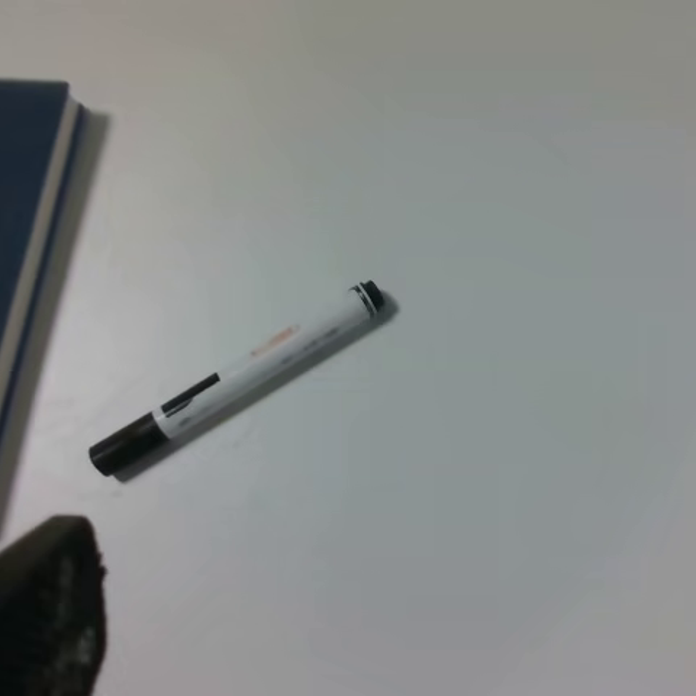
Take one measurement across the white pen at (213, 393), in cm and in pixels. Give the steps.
Physical size ≈ 14.3 cm
Edges: (95, 466), (380, 291)
Size in the image = √((380 - 95)² + (466 - 291)²) = 334 px
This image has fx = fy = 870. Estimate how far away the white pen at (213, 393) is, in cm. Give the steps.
Distance = focal length · physical size / size in the image = 870 · 14.3 / 334 = 37.2 cm
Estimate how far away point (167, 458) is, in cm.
38.5
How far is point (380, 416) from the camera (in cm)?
38.3
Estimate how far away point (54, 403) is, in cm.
39.4
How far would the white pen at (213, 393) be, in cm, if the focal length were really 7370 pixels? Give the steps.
Distance = focal length · physical size / size in the image = 7370 · 14.3 / 334 = 315.5 cm
